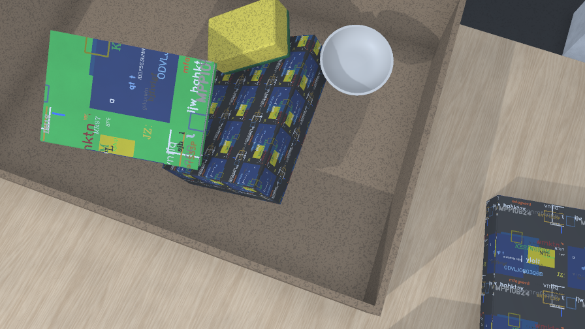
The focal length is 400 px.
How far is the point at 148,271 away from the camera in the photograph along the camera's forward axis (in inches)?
21.05

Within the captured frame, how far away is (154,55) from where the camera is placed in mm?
449

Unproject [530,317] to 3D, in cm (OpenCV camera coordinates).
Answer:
(27.1, 17.4, 46.0)

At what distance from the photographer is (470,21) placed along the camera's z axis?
1.507m

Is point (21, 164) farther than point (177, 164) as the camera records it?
Yes

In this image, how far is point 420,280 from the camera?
1.683ft

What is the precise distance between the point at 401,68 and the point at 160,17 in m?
0.392

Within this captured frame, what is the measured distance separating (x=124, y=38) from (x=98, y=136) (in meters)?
0.257

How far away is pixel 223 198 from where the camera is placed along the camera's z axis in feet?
1.829

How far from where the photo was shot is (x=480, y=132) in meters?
0.571

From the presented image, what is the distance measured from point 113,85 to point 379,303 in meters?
0.368

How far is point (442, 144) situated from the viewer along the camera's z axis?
56.8 centimetres

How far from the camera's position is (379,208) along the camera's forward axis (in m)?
0.542

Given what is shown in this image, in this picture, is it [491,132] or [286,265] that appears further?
[491,132]

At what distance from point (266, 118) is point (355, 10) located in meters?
0.242

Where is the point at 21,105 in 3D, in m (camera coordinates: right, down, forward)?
(-0.415, -0.091, 0.621)

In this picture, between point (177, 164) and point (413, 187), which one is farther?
point (177, 164)
